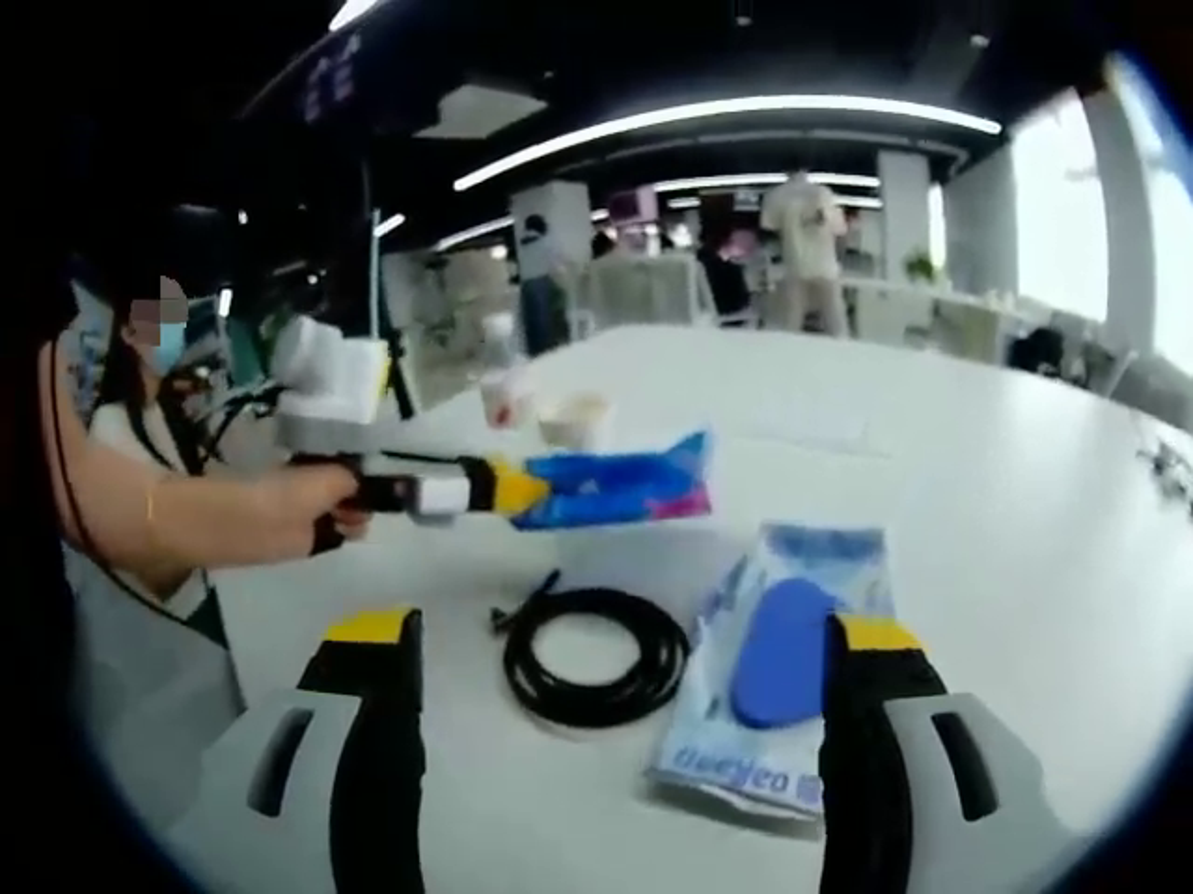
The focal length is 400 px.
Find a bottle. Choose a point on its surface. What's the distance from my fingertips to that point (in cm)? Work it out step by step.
Where the fingertips would meet: pixel (647, 606), depth ≈ 12.8 cm
Bottle: pixel (507, 395), depth ≈ 38.7 cm
Forward = object depth - fingertip depth = 38.7 - 12.8 = 25.9 cm
Right of the fingertips ≈ -11.8 cm
Down from the fingertips ≈ -10.5 cm
Total distance = √(forward² + right² + down²) = √(25.9² + (-11.8)² + (-10.5)²) = 30.3 cm
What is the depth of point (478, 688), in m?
0.204
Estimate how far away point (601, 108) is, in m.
3.120
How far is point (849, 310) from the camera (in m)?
2.356
